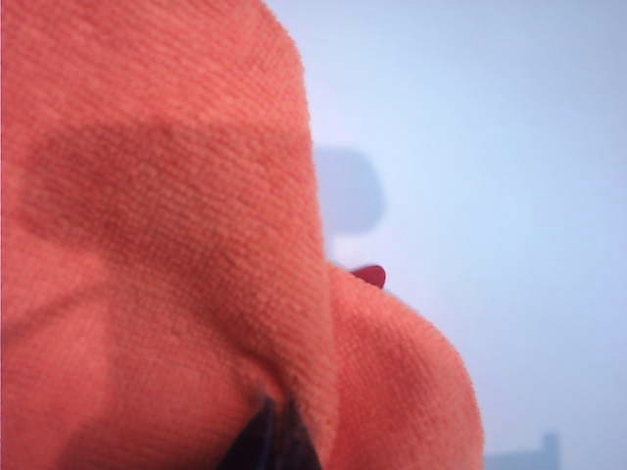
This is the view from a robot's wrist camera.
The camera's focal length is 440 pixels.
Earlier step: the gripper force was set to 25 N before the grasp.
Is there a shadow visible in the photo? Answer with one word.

Yes

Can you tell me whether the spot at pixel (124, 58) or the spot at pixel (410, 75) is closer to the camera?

the spot at pixel (124, 58)

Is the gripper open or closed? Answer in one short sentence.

The gripper looks closed, with its dark tips close together at the bottom of the view.

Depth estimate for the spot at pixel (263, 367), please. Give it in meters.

roughly 0.096 metres

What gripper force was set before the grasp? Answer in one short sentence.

The gripper force was set to 25 N.

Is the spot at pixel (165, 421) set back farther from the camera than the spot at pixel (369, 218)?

no

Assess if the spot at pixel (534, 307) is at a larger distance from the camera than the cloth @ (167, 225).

yes

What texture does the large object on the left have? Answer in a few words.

Fine, ribbed fabric weave

